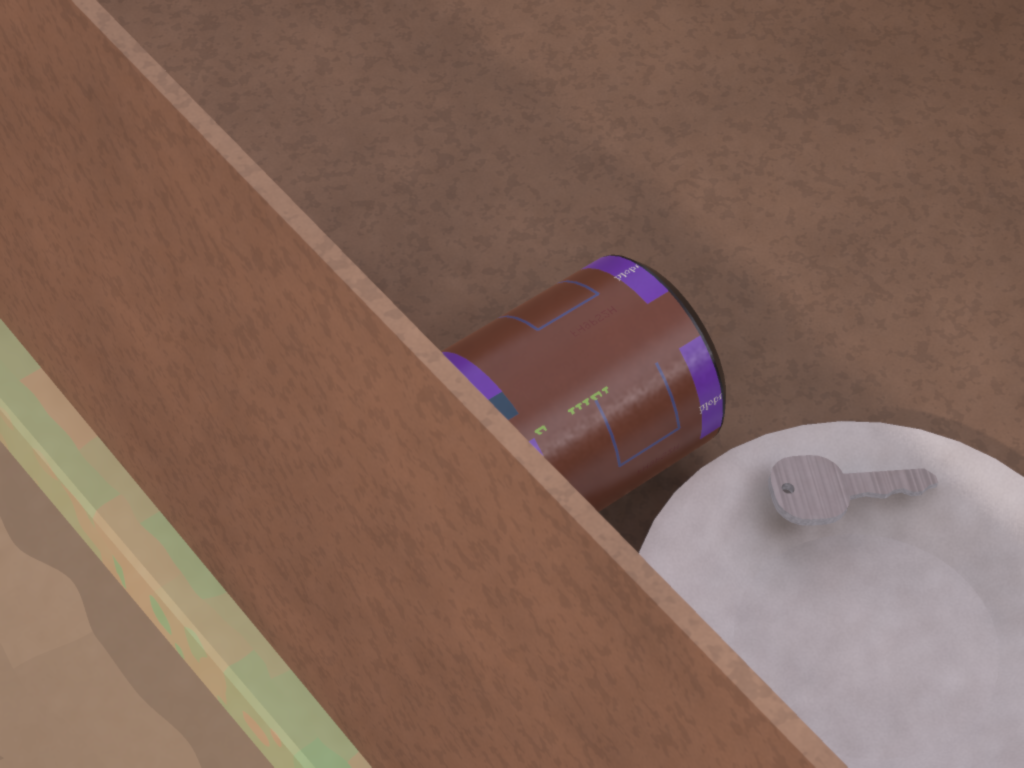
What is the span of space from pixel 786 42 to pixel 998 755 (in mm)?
310

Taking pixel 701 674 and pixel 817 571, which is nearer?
pixel 701 674

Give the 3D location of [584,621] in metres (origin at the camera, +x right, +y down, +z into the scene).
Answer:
(0.015, 0.048, 0.449)

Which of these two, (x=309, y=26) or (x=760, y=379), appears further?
(x=309, y=26)

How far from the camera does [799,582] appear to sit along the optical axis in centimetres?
67.2

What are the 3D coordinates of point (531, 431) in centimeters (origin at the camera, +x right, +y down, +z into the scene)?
(0.6, 1.4, 63.8)

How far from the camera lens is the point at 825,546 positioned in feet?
2.233

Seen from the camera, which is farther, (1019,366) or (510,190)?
(510,190)

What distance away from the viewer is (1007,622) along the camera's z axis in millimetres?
661

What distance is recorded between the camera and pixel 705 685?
0.415 metres

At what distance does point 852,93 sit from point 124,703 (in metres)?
0.943

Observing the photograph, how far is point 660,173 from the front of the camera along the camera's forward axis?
0.786 meters

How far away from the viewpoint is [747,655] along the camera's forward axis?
656mm

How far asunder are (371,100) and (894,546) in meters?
0.262

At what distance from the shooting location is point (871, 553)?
2.228 feet

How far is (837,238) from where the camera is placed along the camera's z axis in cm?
76.6

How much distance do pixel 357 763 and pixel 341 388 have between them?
0.179 meters
